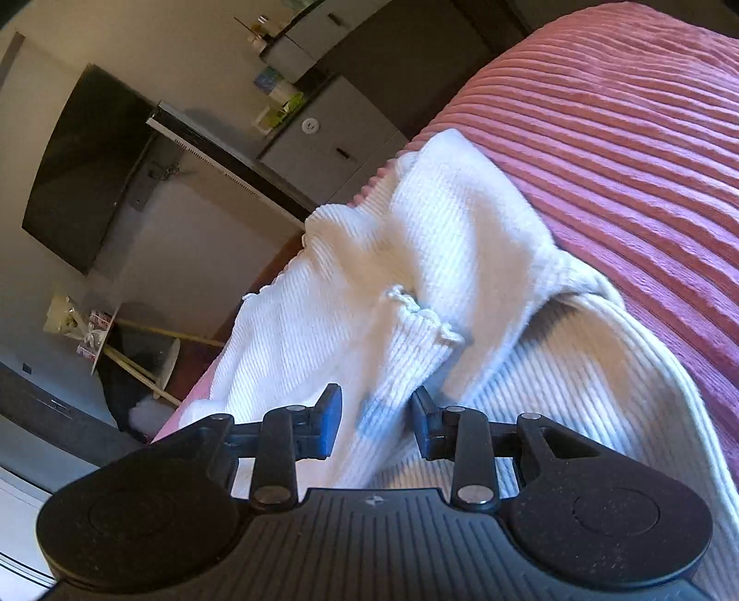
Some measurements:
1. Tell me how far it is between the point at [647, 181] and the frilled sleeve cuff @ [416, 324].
Around 0.131 m.
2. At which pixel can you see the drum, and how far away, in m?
I'd need a view that shows the drum, and this one doesn't.
